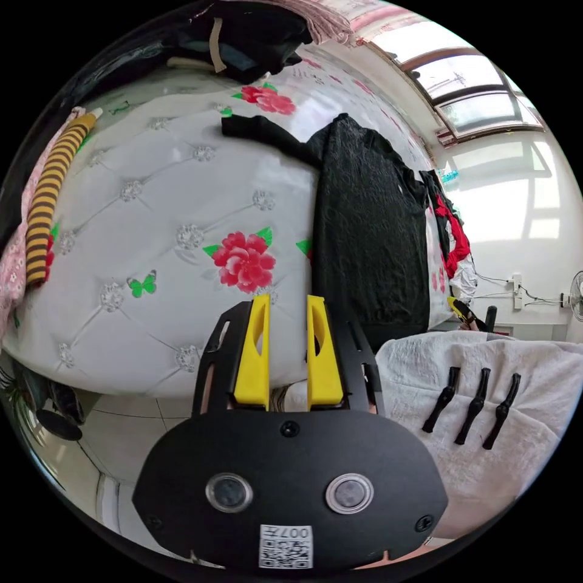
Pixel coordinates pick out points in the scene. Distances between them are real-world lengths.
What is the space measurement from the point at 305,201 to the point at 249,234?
136 millimetres

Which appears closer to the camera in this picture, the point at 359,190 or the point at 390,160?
the point at 359,190

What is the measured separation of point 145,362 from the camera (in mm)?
166

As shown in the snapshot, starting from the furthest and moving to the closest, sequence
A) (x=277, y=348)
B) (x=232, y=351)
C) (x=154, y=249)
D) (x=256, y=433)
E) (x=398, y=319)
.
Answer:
(x=398, y=319)
(x=277, y=348)
(x=154, y=249)
(x=232, y=351)
(x=256, y=433)

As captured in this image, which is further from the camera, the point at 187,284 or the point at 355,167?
the point at 355,167

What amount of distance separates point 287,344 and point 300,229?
0.20 m

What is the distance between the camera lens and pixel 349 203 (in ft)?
1.17

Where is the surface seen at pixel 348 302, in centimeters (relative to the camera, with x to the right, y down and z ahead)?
(11.4, 1.2, 33.8)

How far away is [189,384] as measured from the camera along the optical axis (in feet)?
0.64

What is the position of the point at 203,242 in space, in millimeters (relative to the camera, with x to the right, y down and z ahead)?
(-127, -77, 217)

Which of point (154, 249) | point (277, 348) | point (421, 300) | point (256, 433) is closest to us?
point (256, 433)

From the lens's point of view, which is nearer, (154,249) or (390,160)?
(154,249)

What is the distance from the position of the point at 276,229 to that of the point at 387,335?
37.7 centimetres

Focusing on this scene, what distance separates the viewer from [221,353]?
3.02 inches

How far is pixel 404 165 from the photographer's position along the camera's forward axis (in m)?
0.56

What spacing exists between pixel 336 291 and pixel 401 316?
0.906 feet

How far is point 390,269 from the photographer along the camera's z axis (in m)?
0.43

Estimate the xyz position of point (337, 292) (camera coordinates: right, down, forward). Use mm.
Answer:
(88, -8, 326)

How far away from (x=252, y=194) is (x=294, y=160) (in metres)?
0.14

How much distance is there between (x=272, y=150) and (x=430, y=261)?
826 mm

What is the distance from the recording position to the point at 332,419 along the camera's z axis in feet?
0.16

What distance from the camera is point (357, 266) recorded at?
0.36 meters

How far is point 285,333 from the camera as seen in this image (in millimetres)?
269
